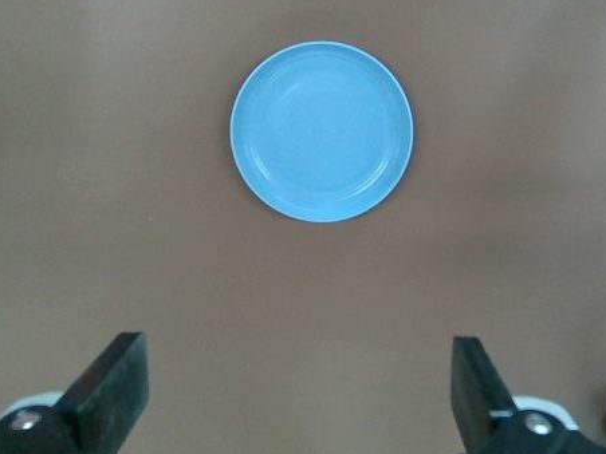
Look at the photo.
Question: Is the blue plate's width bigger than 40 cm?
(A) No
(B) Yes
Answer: A

